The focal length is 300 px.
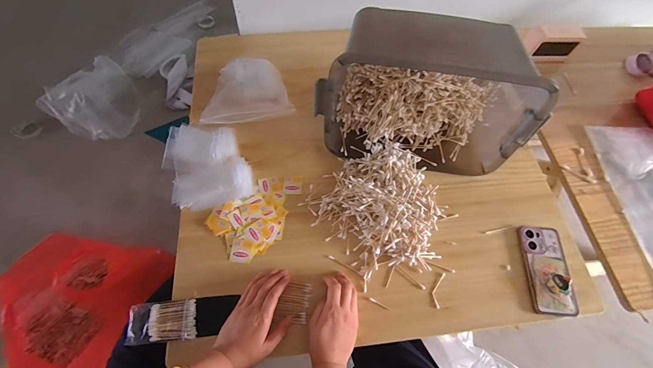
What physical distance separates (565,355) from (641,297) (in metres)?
0.615

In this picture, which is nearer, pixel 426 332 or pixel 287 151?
pixel 426 332

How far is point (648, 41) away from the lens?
92.3 centimetres

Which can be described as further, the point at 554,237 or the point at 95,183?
the point at 95,183

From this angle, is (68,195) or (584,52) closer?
(584,52)

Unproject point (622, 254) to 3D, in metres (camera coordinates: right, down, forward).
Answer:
(0.599, 0.143, 0.615)

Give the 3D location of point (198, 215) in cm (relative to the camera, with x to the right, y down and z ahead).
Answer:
(-25.5, 6.4, 60.7)

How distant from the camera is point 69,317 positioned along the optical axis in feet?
2.647

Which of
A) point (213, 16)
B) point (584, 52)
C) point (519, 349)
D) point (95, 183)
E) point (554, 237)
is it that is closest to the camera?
point (554, 237)

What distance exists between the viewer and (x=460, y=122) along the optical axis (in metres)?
0.648

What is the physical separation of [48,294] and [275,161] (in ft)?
2.398

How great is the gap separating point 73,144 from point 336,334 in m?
1.379

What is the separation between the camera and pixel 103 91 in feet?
4.052

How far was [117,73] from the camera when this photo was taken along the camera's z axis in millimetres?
1284

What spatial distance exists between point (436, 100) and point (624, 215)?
488 mm

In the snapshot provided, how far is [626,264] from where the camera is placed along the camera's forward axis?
23.82 inches

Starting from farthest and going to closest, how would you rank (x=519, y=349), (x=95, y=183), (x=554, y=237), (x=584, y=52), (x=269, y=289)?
1. (x=95, y=183)
2. (x=519, y=349)
3. (x=584, y=52)
4. (x=554, y=237)
5. (x=269, y=289)

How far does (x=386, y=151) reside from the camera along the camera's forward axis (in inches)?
25.22

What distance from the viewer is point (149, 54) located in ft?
5.071

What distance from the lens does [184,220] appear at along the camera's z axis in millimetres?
602

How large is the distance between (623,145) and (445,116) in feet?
1.521

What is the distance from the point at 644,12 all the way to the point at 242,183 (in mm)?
1448

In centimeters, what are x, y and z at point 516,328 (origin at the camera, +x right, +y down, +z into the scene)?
(65.9, 49.9, 105.3)
